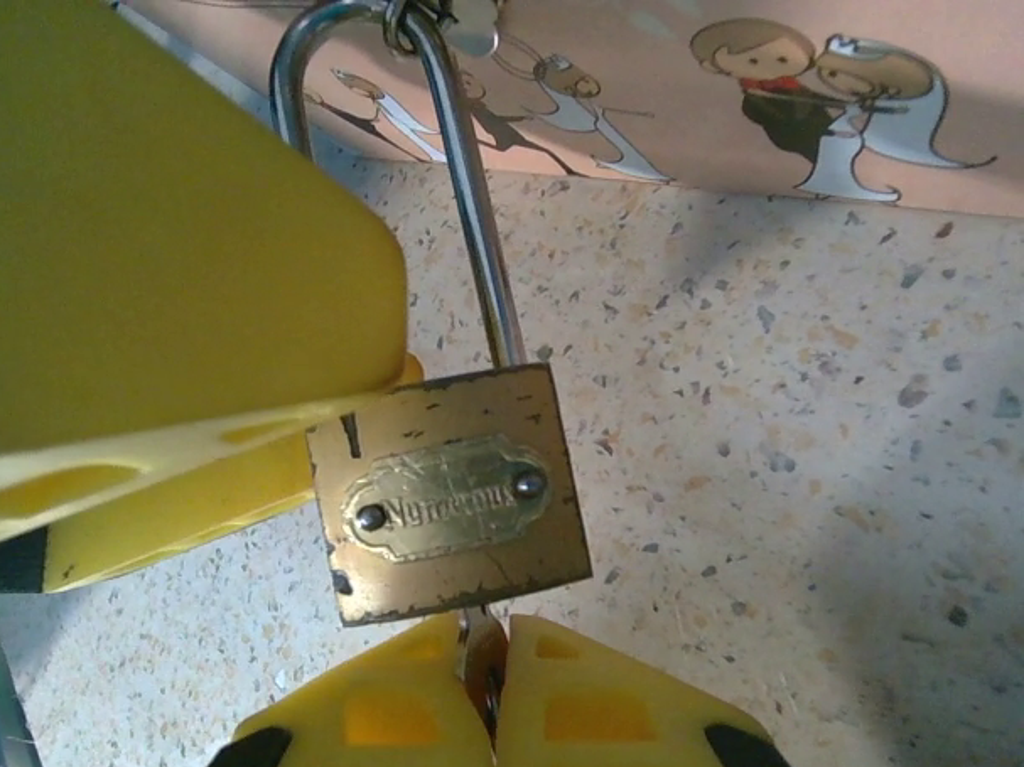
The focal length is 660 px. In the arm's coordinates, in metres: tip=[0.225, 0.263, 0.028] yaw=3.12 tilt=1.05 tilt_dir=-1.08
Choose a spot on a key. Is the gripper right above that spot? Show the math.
Key: at (481, 634)
Where the gripper would land: (496, 656)
Error right in the image ≈ 0.006 m, after correcting for the viewing angle (in raw pixels, the point is left of the landing spot)
Error up in the image ≈ 0.002 m
Image right, in the arm's axes = (cos(yaw), sin(yaw)) = (cos(3.12), sin(3.12)) = (-1.000, 0.022)
Image up, in the arm's axes = (-sin(yaw), cos(yaw)) = (-0.022, -1.000)
Move = error right × image right + error up × image up = 0.006 × (-1.000, 0.022) + 0.002 × (-0.022, -1.000) = (-0.006, -0.002) m
Target = tip + move = (0.225, 0.263) + (-0.006, -0.002) = (0.219, 0.261) m
Distance to move = √((-0.006)² + (-0.002)²) = 0.006 m
Lined up (within 0.02 m)? 0.006 < 0.02, so yes
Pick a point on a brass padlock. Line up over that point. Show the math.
Brass padlock: at (452, 498)
Where the gripper would land: (496, 656)
Error right in the image ≈ 0.015 m, after correcting for the viewing angle (in raw pixels, the point is left of the landing spot)
Error up in the image ≈ 0.015 m
Image right, in the arm's axes = (cos(yaw), sin(yaw)) = (cos(3.12), sin(3.12)) = (-1.000, 0.022)
Image up, in the arm's axes = (-sin(yaw), cos(yaw)) = (-0.022, -1.000)
Move = error right × image right + error up × image up = 0.015 × (-1.000, 0.022) + 0.015 × (-0.022, -1.000) = (-0.015, -0.015) m
Target = tip + move = (0.225, 0.263) + (-0.015, -0.015) = (0.210, 0.248) m
Distance to move = √((-0.015)² + (-0.015)²) = 0.021 m
Lined up to begin with (within 0.02 m)? 0.021 ≥ 0.02, so no
